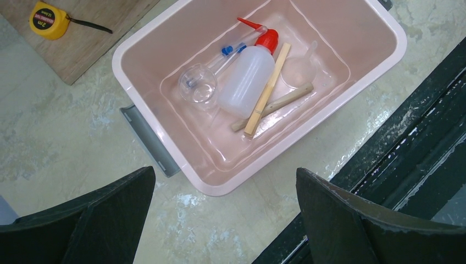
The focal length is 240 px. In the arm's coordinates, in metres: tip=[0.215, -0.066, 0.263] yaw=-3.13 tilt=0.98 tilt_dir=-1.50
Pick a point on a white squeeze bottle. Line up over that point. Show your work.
White squeeze bottle: at (243, 88)
Going straight down, the gripper lands at: (238, 169)
Gap right in the image ≈ 0.001 m
Gap up in the image ≈ 0.119 m
Image right, in the arm's axes = (cos(yaw), sin(yaw)) = (cos(-3.13), sin(-3.13)) = (-1.000, -0.012)
Image up, in the arm's axes = (-sin(yaw), cos(yaw)) = (0.012, -1.000)
Move = gap right × image right + gap up × image up = 0.001 × (-1.000, -0.012) + 0.119 × (0.012, -1.000) = (0.000, -0.119) m
Goal = tip + move = (0.215, -0.066) + (0.000, -0.119) = (0.215, -0.185) m
Length of the move = √(0.000² + (-0.119)²) = 0.119 m
Lined up to begin with (within 0.02 m)? 0.119 ≥ 0.02, so no
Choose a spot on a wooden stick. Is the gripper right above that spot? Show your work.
Wooden stick: at (256, 115)
Going straight down, the gripper lands at: (238, 169)
Gap right in the image ≈ 0.020 m
Gap up in the image ≈ 0.081 m
Image right, in the arm's axes = (cos(yaw), sin(yaw)) = (cos(-3.13), sin(-3.13)) = (-1.000, -0.012)
Image up, in the arm's axes = (-sin(yaw), cos(yaw)) = (0.012, -1.000)
Move = gap right × image right + gap up × image up = 0.020 × (-1.000, -0.012) + 0.081 × (0.012, -1.000) = (-0.019, -0.081) m
Goal = tip + move = (0.215, -0.066) + (-0.019, -0.081) = (0.196, -0.147) m
Length of the move = √((-0.019)² + (-0.081)²) = 0.083 m
Lined up (within 0.02 m)? 0.083 ≥ 0.02, so no
